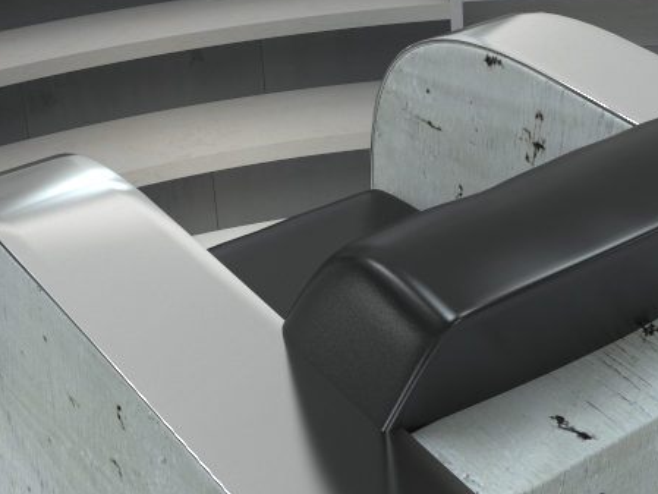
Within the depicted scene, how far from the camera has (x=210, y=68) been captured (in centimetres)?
298

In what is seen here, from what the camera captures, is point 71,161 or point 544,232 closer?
point 544,232

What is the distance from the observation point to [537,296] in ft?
3.08

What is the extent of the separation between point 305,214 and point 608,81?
418 millimetres

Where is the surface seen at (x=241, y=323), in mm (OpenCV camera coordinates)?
(-73, 62, 1075)

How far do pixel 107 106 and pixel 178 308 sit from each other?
75.7 inches

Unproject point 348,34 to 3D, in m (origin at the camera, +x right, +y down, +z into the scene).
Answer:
(0.05, -0.49, 3.02)

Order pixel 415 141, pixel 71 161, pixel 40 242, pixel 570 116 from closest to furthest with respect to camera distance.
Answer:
1. pixel 40 242
2. pixel 71 161
3. pixel 570 116
4. pixel 415 141

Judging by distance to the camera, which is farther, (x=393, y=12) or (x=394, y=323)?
(x=393, y=12)

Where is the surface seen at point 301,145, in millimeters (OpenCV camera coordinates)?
(-58, -213, 2741)

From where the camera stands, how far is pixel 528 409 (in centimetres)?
104

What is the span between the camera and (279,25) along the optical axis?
2983 millimetres

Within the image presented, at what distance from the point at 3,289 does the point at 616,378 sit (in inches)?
20.9

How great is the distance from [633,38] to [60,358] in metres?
2.35

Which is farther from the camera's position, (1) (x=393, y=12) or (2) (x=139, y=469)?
(1) (x=393, y=12)

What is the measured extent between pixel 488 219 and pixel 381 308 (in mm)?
105

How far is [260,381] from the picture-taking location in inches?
40.2

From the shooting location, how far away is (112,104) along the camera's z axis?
293 centimetres

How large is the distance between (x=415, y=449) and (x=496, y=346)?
10cm

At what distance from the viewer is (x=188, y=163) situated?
268 cm

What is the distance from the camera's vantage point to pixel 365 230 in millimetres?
1644

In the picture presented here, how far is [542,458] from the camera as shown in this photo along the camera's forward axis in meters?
1.00

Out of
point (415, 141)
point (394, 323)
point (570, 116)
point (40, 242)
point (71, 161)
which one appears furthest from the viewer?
point (415, 141)
